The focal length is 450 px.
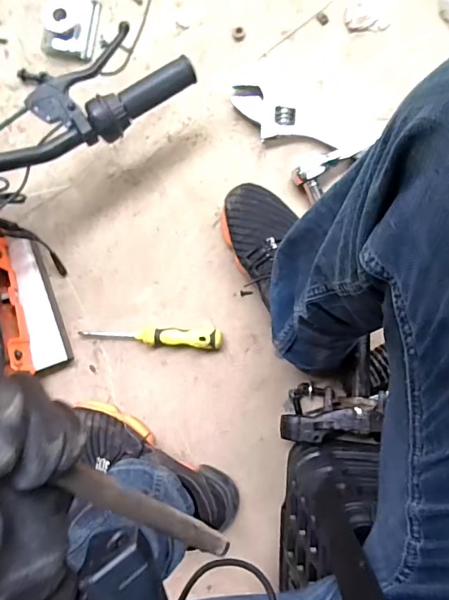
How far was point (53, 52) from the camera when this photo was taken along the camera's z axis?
661 millimetres

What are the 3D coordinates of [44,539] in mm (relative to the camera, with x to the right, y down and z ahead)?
(-81, 107, 203)

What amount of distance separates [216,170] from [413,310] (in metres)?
0.478

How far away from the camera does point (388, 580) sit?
1.025 ft

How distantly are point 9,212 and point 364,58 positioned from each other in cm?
54.3

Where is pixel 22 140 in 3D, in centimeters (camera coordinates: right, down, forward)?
(-29.9, -23.7, 66.7)

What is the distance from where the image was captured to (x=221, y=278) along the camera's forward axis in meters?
0.650

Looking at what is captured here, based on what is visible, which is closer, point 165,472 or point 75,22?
point 165,472

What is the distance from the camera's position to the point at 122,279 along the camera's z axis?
0.658 meters

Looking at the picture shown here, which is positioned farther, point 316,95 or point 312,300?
point 316,95

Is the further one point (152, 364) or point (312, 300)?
point (152, 364)

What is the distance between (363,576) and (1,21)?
83.2cm

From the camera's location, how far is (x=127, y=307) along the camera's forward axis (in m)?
0.655

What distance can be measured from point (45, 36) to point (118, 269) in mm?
356

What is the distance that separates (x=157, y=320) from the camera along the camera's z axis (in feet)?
2.129

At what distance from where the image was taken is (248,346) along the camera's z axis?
64.7 cm

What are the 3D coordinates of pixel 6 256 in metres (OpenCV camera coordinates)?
(-0.304, -0.060, 0.630)

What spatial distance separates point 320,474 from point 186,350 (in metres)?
0.244

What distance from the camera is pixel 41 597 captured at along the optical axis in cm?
19.5

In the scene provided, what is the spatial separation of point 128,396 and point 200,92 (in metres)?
0.449

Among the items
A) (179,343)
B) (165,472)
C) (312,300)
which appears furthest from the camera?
(179,343)

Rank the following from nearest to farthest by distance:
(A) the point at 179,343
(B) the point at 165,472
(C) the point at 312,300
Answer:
1. (C) the point at 312,300
2. (B) the point at 165,472
3. (A) the point at 179,343

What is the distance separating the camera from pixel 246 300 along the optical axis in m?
0.647
